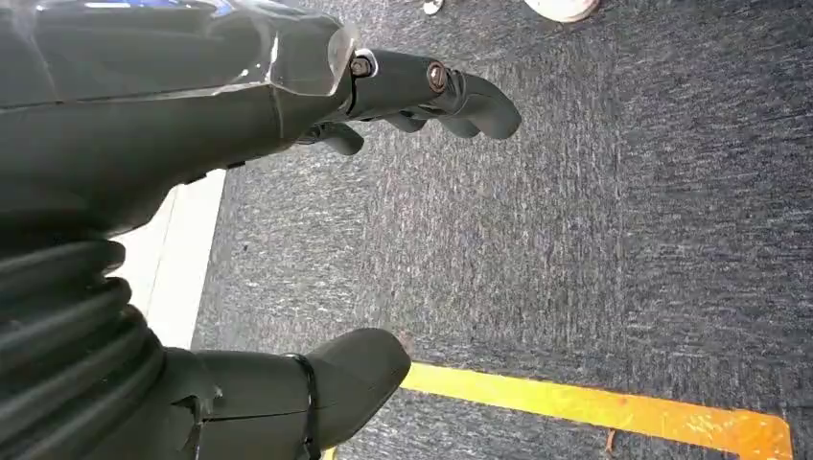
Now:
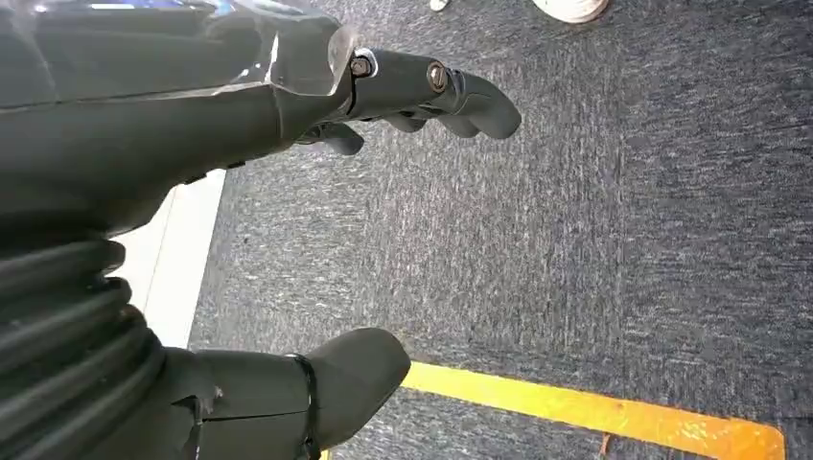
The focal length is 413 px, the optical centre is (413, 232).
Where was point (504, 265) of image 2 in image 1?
[504, 264]
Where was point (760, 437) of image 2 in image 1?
[766, 427]
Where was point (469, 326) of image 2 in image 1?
[471, 326]
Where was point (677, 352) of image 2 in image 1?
[679, 345]
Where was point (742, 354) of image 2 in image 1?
[744, 344]
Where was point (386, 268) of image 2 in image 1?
[387, 271]
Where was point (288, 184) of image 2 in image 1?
[286, 190]
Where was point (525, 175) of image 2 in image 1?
[523, 174]
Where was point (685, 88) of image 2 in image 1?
[678, 83]
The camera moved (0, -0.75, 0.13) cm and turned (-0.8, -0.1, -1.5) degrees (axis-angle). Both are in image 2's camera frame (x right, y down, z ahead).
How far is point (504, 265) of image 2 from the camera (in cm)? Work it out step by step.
In image 1: (504, 264)
Lens distortion: small
Corrected for the turn = (504, 264) rotated by (0.8, 0.1, 1.5) degrees = (504, 261)
Shift in y = 261 - 265 = -4 px, too small to triangulate
Depth: about 64.3 cm
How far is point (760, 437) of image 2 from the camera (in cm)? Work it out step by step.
In image 1: (766, 427)
Lens distortion: small
Corrected for the turn = (766, 427) rotated by (0.8, 0.1, 1.5) degrees = (760, 429)
Shift in y = 429 - 437 = -8 px, too small to triangulate
Depth: about 43.2 cm
